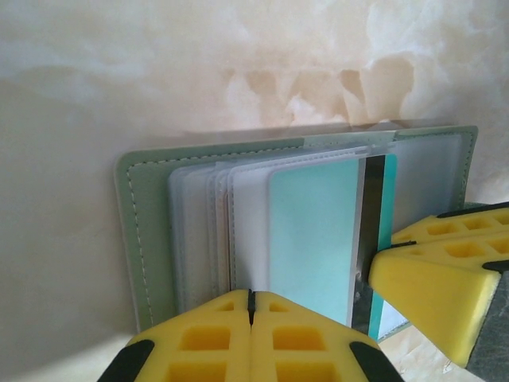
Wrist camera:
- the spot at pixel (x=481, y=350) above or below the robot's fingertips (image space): below
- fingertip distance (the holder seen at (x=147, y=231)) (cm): 3.9
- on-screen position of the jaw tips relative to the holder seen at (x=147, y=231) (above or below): below
